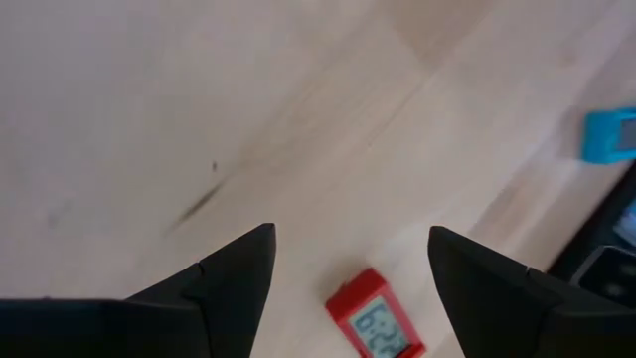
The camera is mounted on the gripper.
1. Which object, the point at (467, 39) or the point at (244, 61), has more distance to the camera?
the point at (467, 39)
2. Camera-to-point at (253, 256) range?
approximately 8.2 cm
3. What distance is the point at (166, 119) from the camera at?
approximately 12.7 cm
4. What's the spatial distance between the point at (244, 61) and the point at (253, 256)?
approximately 8.7 cm
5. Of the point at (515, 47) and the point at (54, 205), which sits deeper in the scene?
the point at (515, 47)
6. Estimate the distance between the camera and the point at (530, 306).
approximately 6.1 cm
